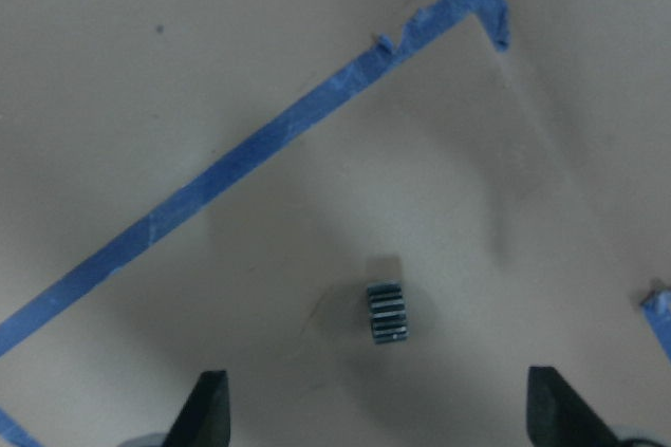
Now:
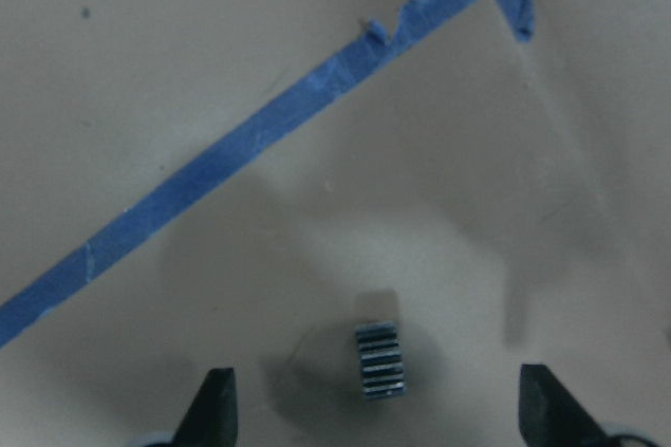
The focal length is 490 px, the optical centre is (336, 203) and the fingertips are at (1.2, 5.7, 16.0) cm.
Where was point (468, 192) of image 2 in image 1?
[459, 174]
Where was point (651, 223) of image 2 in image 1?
[612, 200]
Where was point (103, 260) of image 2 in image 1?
[162, 227]
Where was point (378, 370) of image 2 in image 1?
[386, 316]
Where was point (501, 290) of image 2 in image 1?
[488, 256]
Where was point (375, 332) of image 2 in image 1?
[383, 287]
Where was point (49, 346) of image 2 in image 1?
[116, 300]
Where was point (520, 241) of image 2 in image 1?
[502, 215]
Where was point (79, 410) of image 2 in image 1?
[137, 358]
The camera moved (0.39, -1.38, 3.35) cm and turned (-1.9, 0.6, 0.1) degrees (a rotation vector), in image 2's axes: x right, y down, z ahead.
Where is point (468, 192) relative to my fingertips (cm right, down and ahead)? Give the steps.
Same point in image 1: (459, 174)
Lens distortion: small
With the camera's turn undone = (459, 174) rotated by (1.9, -0.6, -0.1) degrees = (454, 158)
Shift in y = 158 - 192 = -34 px
Pixels from centre = 158 - 203 = -45 px
Depth = (focal length × move down - pixels from centre × move ahead) / shift = (490 × (-1.38) - (-45) × 3.35) / (-34) = (-676.2 - (-150.75)) / (-34) = -525.45 / (-34) = 15.5 cm
Right of the camera = (x - centre x) × depth / focal length = (468 - 336) × 15.5 / 490 = 4.2 cm
Down from the camera = (y - centre y) × depth / focal length = (192 - 203) × 15.5 / 490 = -0.3 cm
From the fingertips = (right, down, depth) - fingertips = (4.2, -0.3, 15.5) - (1.2, 5.7, 16.0) = (3.0, -6.0, -0.5) cm
If I closed now, would that point be between the fingertips? no
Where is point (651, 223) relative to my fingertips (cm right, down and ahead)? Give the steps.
Same point in image 1: (612, 200)
Lens distortion: small
With the camera's turn undone = (612, 200) rotated by (1.9, -0.6, -0.1) degrees = (605, 183)
Shift in x = 605 - 651 = -46 px
Pixels from centre = 605 - 336 = 269 px
Depth = (focal length × move right - pixels from centre × move ahead) / shift = (490 × 0.39 - 269 × 3.35) / (-46) = (191.1 - 901.15) / (-46) = -710.05 / (-46) = 15.4 cm
Right of the camera = (x - centre x) × depth / focal length = (651 - 336) × 15.4 / 490 = 9.9 cm
Down from the camera = (y - centre y) × depth / focal length = (223 - 203) × 15.4 / 490 = 0.6 cm
From the fingertips = (right, down, depth) - fingertips = (9.9, 0.6, 15.4) - (1.2, 5.7, 16.0) = (8.7, -5.1, -0.6) cm
If I closed now, would that point be between the fingertips? no
